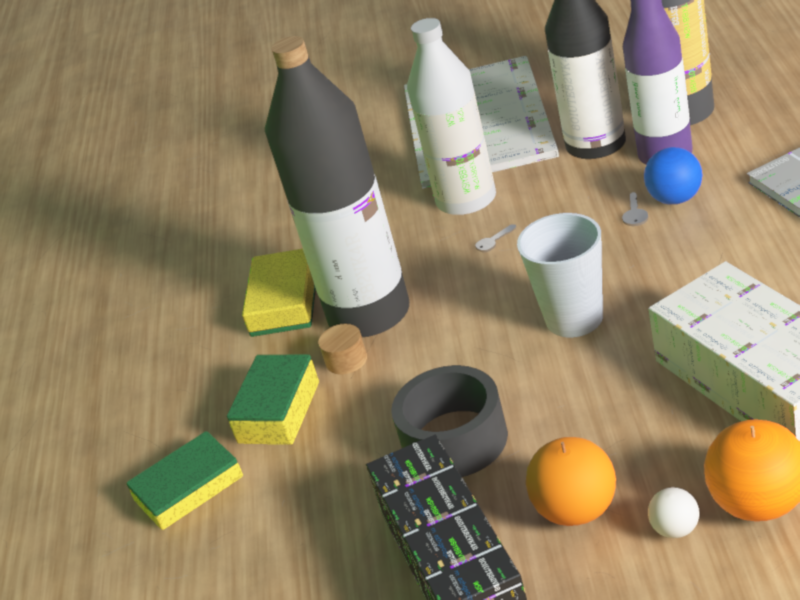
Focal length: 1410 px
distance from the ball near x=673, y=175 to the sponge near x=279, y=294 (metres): 0.42
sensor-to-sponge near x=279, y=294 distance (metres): 1.46
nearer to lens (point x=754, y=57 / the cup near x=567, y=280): cup near x=567, y=280
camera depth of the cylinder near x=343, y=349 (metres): 1.37
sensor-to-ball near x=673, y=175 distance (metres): 1.44
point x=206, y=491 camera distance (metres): 1.28
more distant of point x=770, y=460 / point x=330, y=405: point x=330, y=405
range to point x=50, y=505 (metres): 1.33
